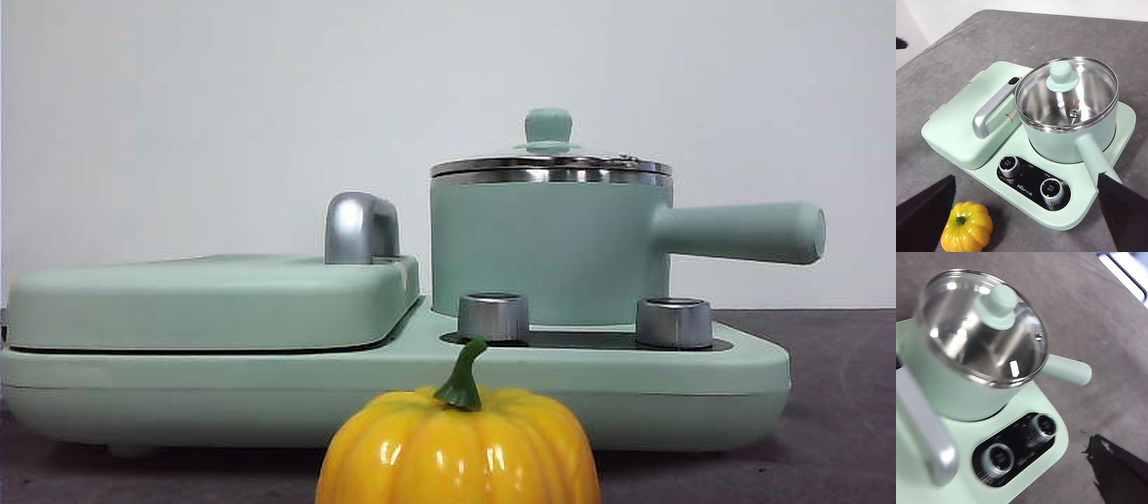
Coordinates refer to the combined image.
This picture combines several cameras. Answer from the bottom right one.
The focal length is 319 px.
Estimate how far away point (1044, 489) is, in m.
0.436
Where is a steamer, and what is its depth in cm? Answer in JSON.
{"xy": [956, 387], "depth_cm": 31.9}
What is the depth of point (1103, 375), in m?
0.628
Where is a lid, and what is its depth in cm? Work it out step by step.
Location: (980, 326)
Edges: (927, 284), (1037, 372)
Size in the image = sqrt((1037 - 927)^2 + (372 - 284)^2) = 141 px
Physical size ≈ 15.2 cm
Depth = focal length * physical size / size in the image = 319 * 15.2 / 141 = 34.4 cm
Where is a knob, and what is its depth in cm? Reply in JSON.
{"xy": [999, 308], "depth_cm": 32.5}
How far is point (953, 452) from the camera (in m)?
0.276
